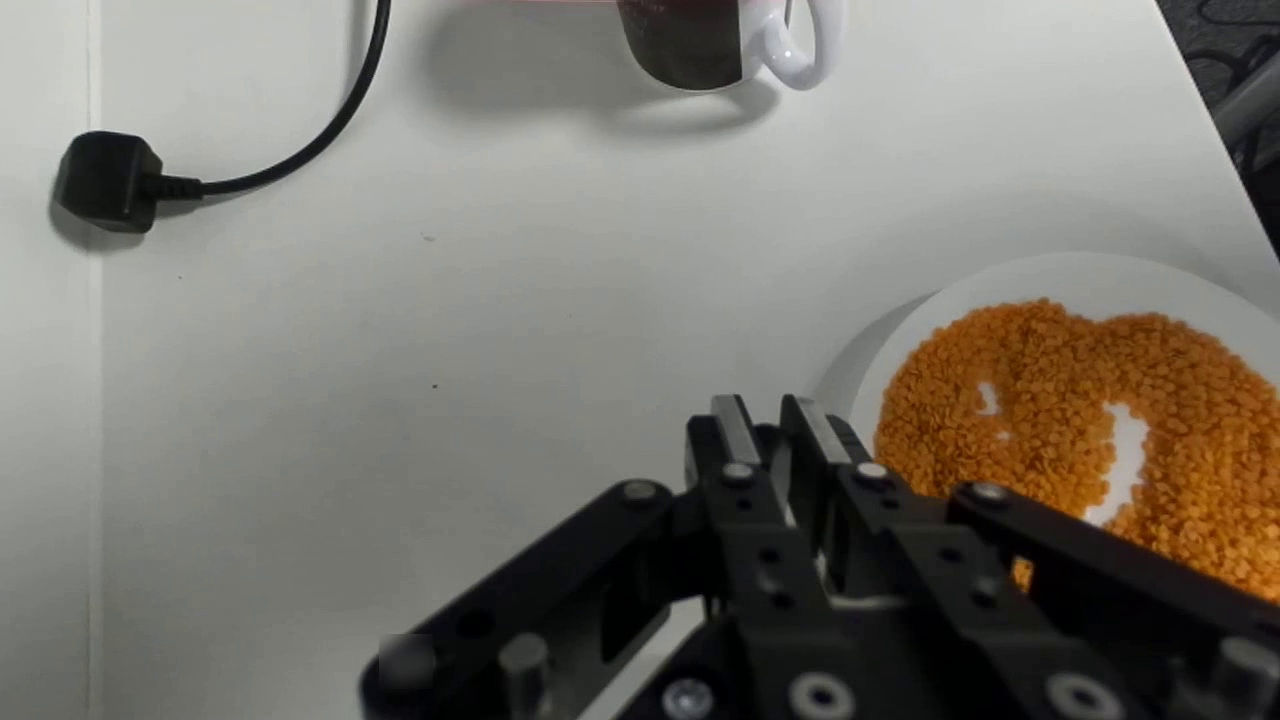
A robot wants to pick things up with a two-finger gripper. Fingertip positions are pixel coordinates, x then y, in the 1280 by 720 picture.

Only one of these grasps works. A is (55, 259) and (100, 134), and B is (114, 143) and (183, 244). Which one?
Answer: B

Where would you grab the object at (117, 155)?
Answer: [[100, 245], [192, 162]]

